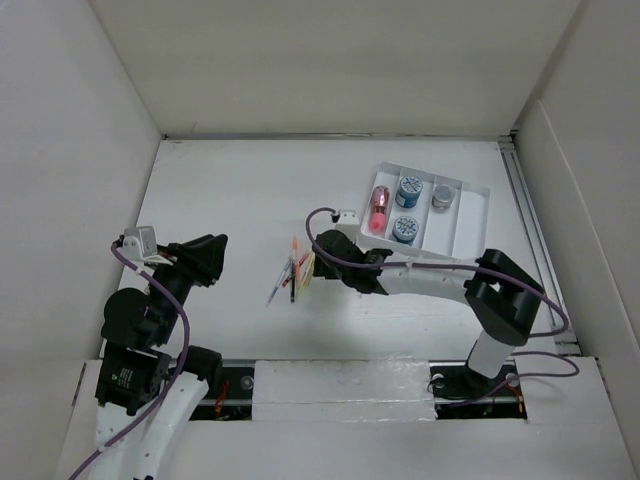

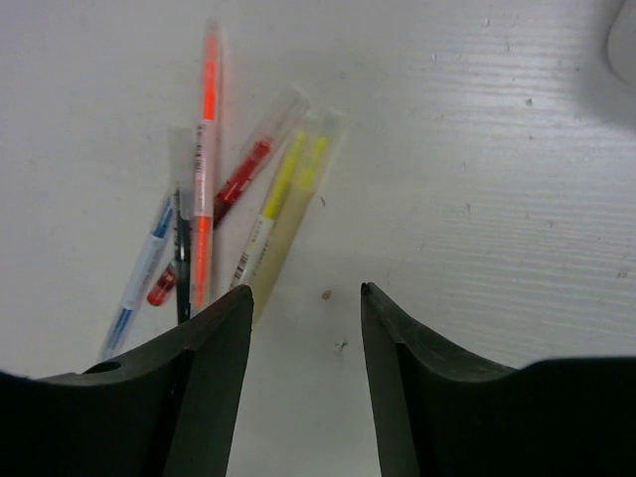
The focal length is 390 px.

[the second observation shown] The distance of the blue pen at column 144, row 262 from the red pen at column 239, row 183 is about 7.4 cm.
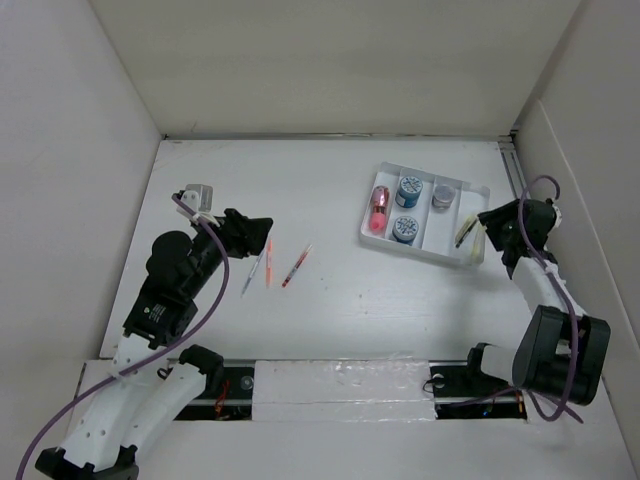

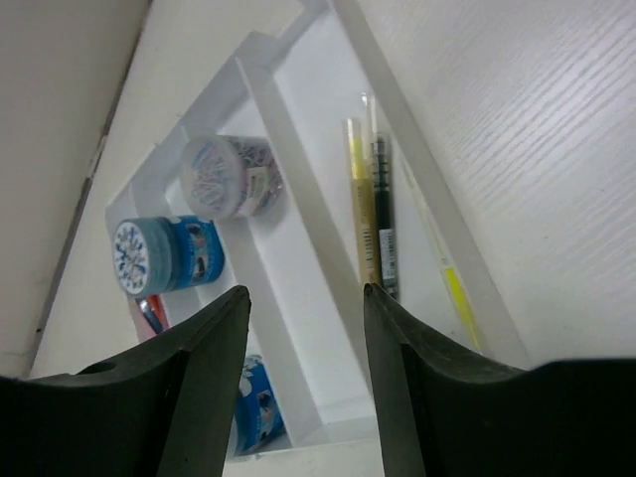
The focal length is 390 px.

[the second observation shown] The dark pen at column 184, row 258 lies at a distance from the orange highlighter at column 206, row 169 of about 4.7 cm.
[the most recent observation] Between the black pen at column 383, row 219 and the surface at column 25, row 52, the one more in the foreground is the black pen at column 383, row 219.
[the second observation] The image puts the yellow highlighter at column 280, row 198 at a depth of 19.6 cm.
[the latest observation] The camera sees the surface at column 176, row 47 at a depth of 38.4 cm.
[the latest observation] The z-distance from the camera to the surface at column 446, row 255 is 21.9 cm.
